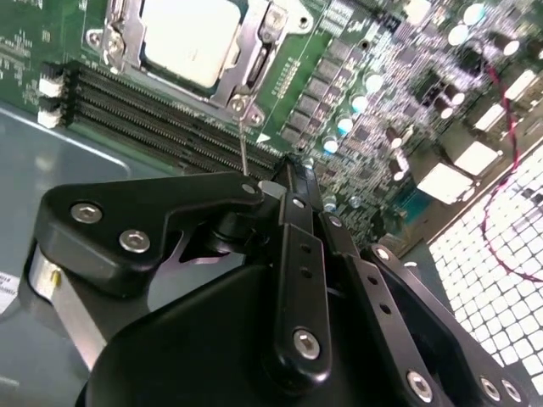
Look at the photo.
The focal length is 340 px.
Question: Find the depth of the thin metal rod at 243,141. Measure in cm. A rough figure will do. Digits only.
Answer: 20

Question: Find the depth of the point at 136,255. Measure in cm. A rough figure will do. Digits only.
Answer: 7

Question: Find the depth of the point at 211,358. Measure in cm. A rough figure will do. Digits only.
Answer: 6

